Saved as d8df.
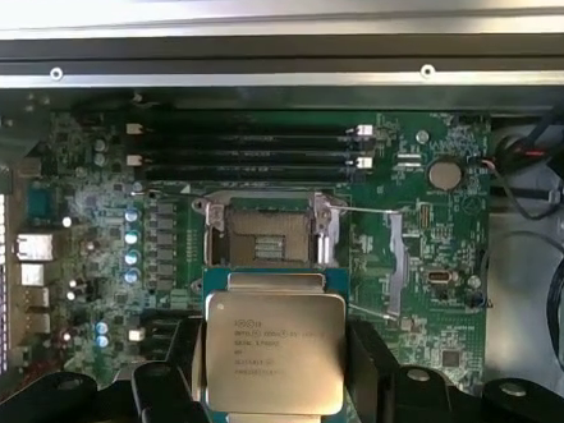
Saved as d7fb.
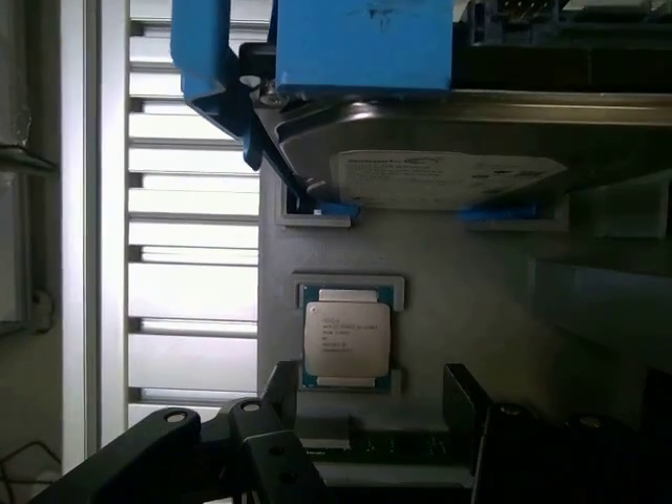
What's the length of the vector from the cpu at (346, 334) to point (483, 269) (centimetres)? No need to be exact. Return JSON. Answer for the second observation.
{"value_cm": 8}
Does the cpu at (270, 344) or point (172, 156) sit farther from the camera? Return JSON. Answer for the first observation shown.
{"value": "point (172, 156)"}
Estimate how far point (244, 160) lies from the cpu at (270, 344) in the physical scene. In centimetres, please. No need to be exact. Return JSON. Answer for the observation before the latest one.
{"value_cm": 21}
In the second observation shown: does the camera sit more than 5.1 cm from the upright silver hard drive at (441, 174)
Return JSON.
{"value": true}
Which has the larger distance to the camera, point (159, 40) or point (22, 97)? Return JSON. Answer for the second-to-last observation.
{"value": "point (22, 97)"}
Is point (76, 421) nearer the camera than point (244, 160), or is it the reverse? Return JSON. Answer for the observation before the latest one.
{"value": "point (76, 421)"}
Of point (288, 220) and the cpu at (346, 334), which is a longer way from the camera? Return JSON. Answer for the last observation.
{"value": "cpu at (346, 334)"}
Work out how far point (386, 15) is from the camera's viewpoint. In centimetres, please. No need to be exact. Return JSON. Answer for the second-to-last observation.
{"value_cm": 34}
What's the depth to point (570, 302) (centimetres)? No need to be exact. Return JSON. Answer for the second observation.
{"value_cm": 18}
